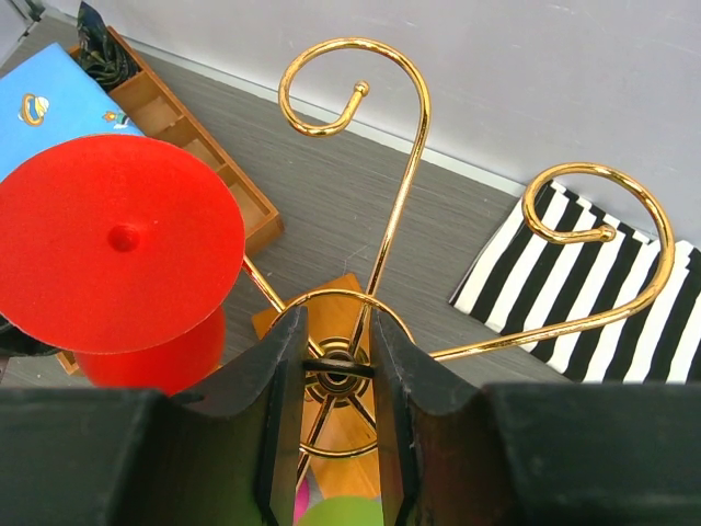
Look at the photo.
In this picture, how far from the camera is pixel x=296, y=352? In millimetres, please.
Depth: 111 millimetres.

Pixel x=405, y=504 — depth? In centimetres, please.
7.3 centimetres, roughly.

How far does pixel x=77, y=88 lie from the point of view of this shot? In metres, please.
That's 0.469 metres.

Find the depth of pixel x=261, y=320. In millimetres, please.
About 456 millimetres from the camera.

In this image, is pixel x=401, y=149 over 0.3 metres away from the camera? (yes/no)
Yes.

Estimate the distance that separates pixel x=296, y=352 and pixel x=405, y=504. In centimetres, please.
It comes to 4.8 centimetres.

